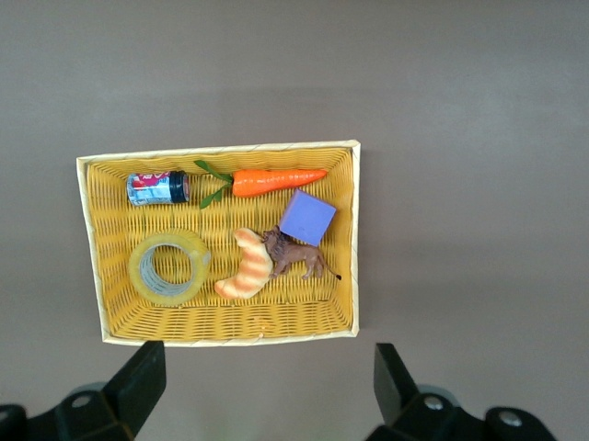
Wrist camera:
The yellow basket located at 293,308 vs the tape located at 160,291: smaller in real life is the tape.
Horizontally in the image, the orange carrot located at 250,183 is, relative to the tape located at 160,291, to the right.
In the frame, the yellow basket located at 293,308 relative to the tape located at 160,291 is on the right.
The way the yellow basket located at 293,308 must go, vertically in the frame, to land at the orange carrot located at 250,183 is up.
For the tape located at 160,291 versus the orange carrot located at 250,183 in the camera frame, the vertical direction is down.
